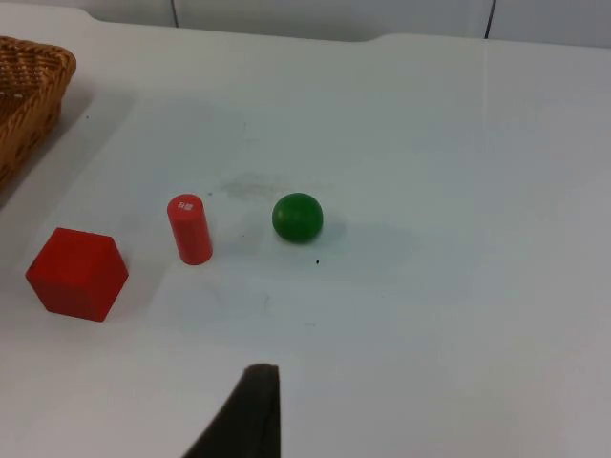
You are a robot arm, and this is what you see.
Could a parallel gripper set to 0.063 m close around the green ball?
yes

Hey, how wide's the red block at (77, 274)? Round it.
0.06 m

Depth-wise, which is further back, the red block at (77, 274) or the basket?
the basket

